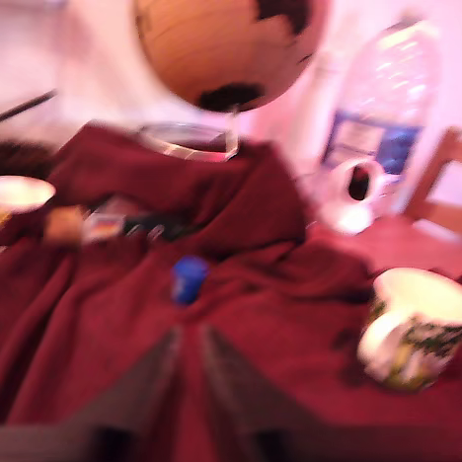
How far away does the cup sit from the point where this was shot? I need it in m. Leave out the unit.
0.374
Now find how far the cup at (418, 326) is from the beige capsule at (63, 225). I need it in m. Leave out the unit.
0.369
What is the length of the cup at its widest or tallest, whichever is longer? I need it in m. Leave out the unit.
0.119
